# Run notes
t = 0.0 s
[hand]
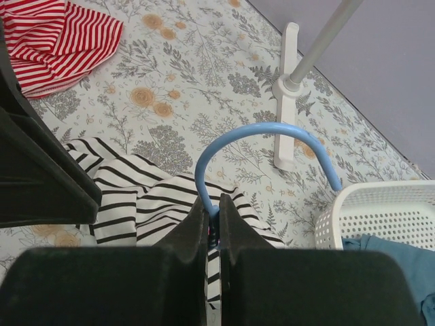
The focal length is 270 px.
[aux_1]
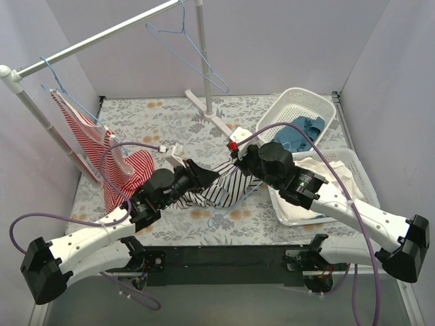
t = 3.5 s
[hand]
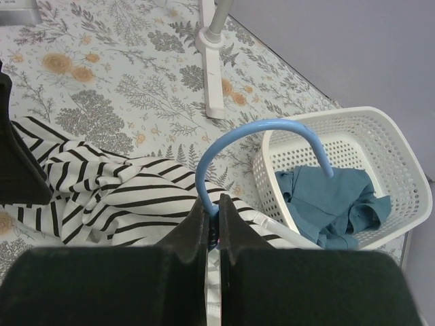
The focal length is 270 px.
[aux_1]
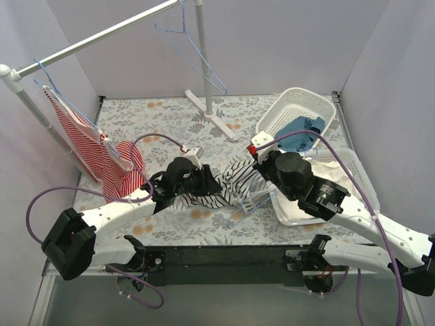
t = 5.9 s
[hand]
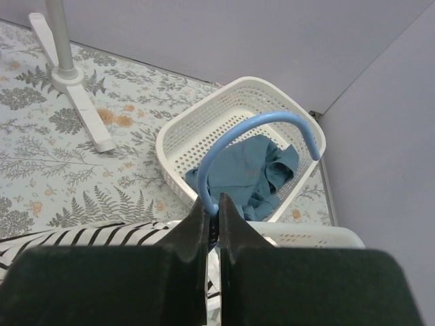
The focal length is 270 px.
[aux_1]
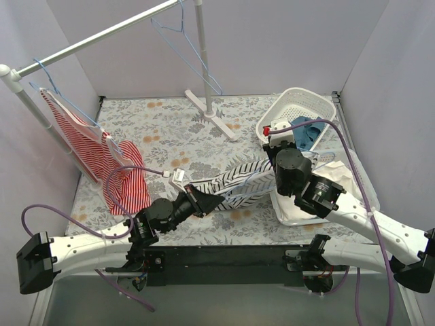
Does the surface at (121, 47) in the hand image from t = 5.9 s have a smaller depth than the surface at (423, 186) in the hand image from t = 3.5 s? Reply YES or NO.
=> NO
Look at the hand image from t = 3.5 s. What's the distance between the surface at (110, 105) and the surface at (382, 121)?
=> 53 centimetres
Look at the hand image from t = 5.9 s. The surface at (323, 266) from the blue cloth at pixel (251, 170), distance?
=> 45 centimetres
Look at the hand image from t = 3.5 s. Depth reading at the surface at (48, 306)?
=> 3 centimetres
